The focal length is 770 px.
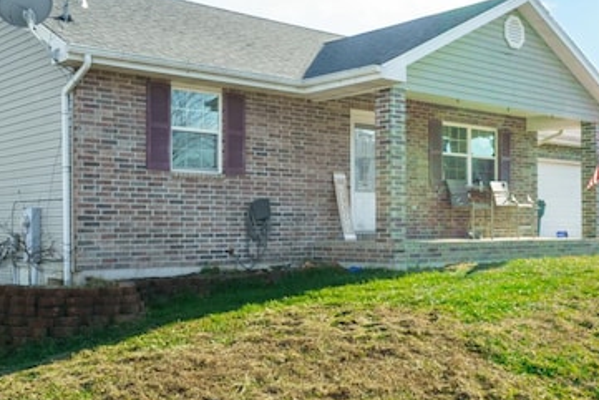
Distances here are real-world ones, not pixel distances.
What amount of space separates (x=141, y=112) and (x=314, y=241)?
367 centimetres

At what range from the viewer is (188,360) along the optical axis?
6708mm

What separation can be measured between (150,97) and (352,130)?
404 cm

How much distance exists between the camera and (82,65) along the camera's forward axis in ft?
33.5

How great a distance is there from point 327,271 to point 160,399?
573cm

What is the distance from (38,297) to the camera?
30.1 feet

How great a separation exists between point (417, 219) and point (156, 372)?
28.5 ft

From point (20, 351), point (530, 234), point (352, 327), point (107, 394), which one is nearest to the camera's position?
point (107, 394)

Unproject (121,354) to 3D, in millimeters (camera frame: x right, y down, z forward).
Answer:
(-1677, 1461, 7320)

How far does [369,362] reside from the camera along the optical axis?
6494 mm

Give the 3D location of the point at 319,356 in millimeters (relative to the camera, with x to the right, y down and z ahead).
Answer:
(175, 1357, 6657)

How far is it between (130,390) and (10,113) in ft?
24.0

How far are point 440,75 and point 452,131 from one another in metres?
2.92

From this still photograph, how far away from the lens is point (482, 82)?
13.1 meters

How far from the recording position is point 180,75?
10.8m

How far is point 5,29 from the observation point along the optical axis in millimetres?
12300

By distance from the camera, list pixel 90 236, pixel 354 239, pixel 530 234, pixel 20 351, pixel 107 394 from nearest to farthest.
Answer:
pixel 107 394, pixel 20 351, pixel 90 236, pixel 354 239, pixel 530 234

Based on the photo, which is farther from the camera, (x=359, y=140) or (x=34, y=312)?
(x=359, y=140)

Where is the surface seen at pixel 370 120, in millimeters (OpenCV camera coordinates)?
(1296, -1441, 13895)

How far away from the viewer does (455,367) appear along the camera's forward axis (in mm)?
6454

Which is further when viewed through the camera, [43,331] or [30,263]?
[30,263]

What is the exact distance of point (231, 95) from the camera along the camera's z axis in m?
11.8

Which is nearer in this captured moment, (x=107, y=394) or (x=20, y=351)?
(x=107, y=394)
